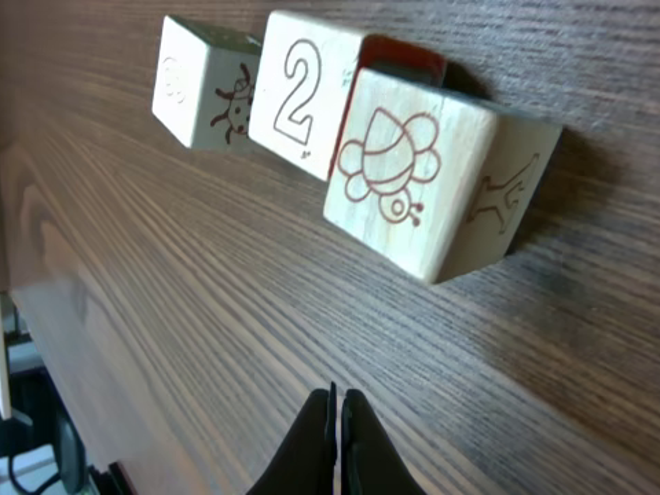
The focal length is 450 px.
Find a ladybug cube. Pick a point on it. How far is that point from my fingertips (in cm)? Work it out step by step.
Where the fingertips would meet: pixel (337, 410), depth ≈ 9.5 cm
Ladybug cube: pixel (442, 157), depth ≈ 7.1 cm
Ahead = object depth − fingertip depth = 7.1 − 9.5 = -2.4 cm
Right of the fingertips ≈ 1.7 cm
Down from the fingertips ≈ -4.9 cm
Total distance = √(ahead² + right² + down²) = √((-2.4)² + 1.7² + (-4.9)²) = 5.7 cm
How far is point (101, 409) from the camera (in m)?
0.349
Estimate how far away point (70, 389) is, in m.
0.421
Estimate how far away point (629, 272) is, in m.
0.081
